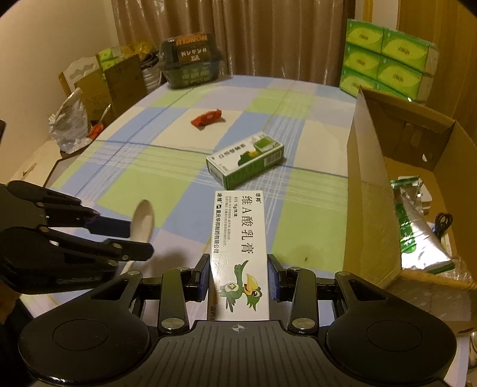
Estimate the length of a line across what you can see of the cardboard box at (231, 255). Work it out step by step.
True span ≈ 3.4 cm
Edge pixels: (210, 255), (266, 255)
Apparent span = 266 − 210 = 56 px
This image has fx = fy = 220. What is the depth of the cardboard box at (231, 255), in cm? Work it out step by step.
Depth = focal length × true span ÷ apparent span = 220 × 3.4 ÷ 56 = 13.4 cm
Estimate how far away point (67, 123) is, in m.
0.876
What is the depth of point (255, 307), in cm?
11.5
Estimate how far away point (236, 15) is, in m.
1.060
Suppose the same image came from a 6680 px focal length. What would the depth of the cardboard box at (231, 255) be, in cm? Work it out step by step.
Depth = focal length × true span ÷ apparent span = 6680 × 3.4 ÷ 56 = 405.6 cm
